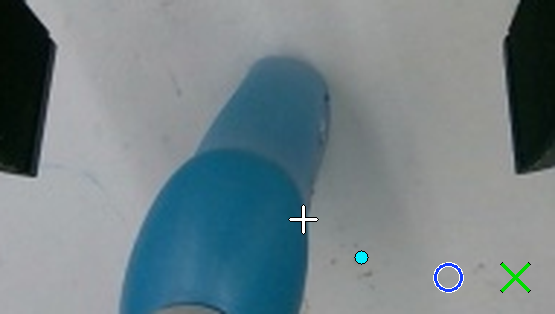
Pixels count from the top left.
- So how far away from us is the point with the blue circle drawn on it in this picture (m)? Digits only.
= 0.353
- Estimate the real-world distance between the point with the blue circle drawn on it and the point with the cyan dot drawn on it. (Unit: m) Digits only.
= 0.052
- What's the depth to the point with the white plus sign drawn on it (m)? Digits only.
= 0.183
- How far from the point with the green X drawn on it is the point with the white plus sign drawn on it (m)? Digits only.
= 0.216
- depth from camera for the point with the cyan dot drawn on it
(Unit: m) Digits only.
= 0.355
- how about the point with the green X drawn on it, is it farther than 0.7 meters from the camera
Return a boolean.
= false
